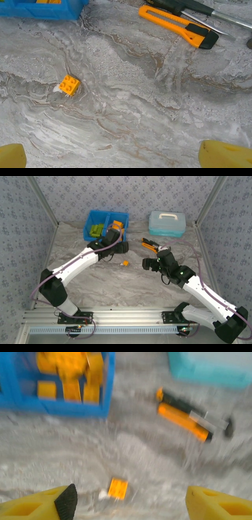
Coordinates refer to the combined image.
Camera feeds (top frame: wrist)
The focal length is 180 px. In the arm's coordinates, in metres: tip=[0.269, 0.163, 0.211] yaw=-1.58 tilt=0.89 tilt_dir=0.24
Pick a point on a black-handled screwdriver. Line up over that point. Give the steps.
Black-handled screwdriver: pixel (178, 4)
Where the gripper would land: (149, 156)
Offset right in the image ≈ 0.080 m
Offset up in the image ≈ 0.252 m
Image right, in the arm's axes = (cos(yaw), sin(yaw)) = (cos(-1.58), sin(-1.58)) = (-0.009, -1.000)
Image up, in the arm's axes = (-sin(yaw), cos(yaw)) = (1.000, -0.009)
Move = offset right * image right + offset up * image up = 0.080 * (-0.009, -1.000) + 0.252 * (1.000, -0.009) = (0.251, -0.082) m
Goal = tip + move = (0.269, 0.163) + (0.251, -0.082) = (0.520, 0.081) m
Length of the move = sqrt(0.251^2 + (-0.082)^2) = 0.264 m
Lined up already (within 0.02 m)? 0.264 >= 0.02, so no
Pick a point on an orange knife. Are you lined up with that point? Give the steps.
Orange knife: pixel (178, 28)
Where the gripper would land: (149, 156)
Offset right in the image ≈ 0.072 m
Offset up in the image ≈ 0.207 m
Image right, in the arm's axes = (cos(yaw), sin(yaw)) = (cos(-1.58), sin(-1.58)) = (-0.009, -1.000)
Image up, in the arm's axes = (-sin(yaw), cos(yaw)) = (1.000, -0.009)
Move = offset right * image right + offset up * image up = 0.072 * (-0.009, -1.000) + 0.207 * (1.000, -0.009) = (0.206, -0.074) m
Goal = tip + move = (0.269, 0.163) + (0.206, -0.074) = (0.475, 0.089) m
Length of the move = sqrt(0.206^2 + (-0.074)^2) = 0.219 m
Lined up (within 0.02 m)? 0.219 >= 0.02, so no
